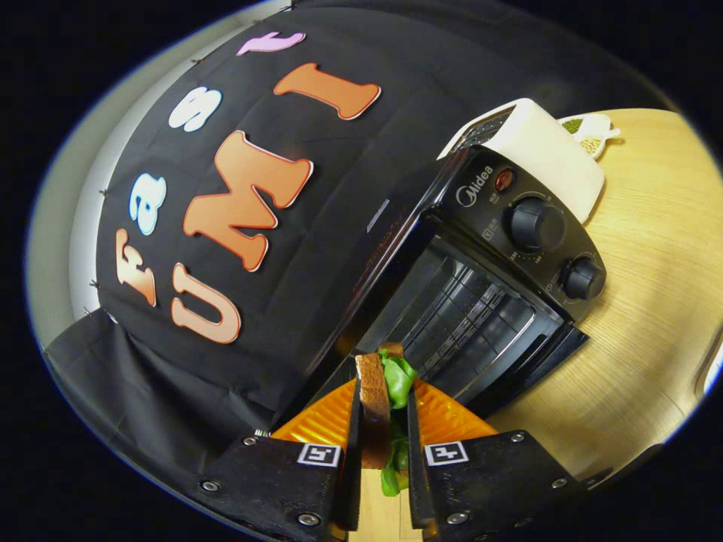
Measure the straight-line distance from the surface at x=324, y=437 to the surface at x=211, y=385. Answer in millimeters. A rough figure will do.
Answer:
1043 millimeters
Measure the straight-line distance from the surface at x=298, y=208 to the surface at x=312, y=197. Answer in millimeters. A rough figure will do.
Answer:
43 millimeters
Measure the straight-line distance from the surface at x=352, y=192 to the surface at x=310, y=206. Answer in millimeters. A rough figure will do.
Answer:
104 millimeters
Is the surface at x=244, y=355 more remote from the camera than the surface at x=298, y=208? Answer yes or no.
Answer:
Yes
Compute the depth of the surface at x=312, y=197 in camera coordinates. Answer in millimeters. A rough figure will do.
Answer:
546 millimeters
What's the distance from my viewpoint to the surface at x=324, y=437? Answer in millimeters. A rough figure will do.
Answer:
76 millimeters
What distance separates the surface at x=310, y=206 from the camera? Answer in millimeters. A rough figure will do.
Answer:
554 millimeters
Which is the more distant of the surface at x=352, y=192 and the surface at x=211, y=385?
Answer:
The surface at x=211, y=385
